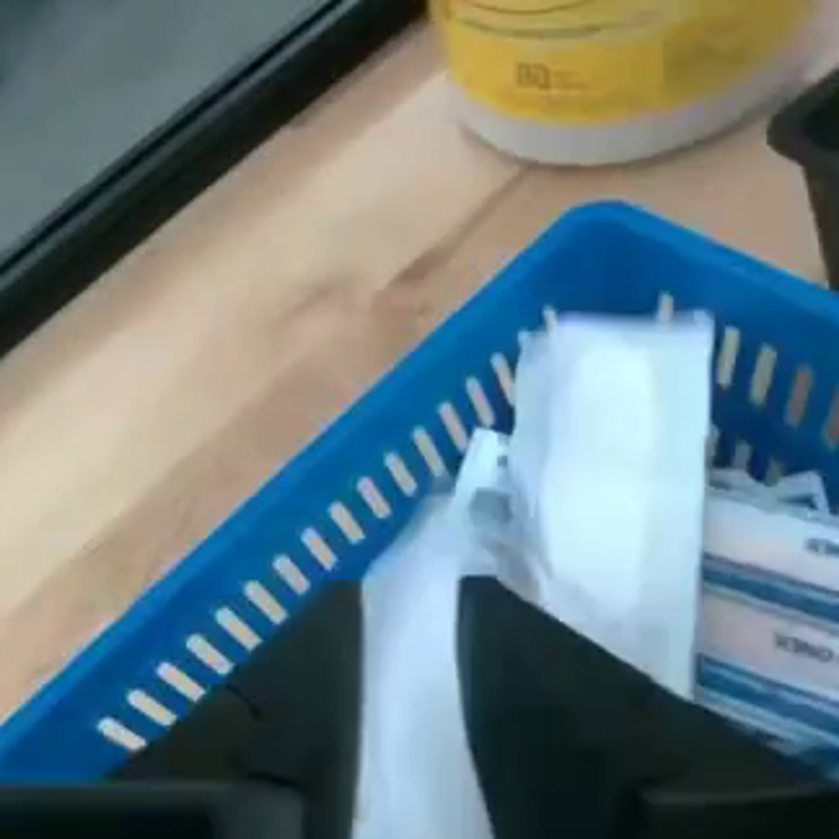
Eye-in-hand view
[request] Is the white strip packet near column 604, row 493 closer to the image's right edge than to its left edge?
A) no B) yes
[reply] B
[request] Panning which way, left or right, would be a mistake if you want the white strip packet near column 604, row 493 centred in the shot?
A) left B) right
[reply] A
